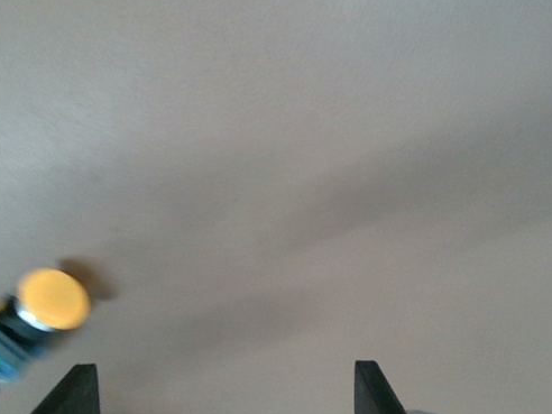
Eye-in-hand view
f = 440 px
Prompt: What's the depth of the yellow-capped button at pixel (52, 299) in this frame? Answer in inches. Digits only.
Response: 9

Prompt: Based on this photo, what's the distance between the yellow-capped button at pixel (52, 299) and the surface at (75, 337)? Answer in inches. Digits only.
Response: 2

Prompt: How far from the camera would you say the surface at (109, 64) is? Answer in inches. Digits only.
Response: 9

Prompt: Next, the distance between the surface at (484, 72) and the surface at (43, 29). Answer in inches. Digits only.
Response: 9

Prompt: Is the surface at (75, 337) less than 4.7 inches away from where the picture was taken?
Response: no

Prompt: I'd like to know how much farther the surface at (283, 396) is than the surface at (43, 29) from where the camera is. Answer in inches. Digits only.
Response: 3

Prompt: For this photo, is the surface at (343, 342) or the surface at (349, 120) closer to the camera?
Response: surface at (349, 120)

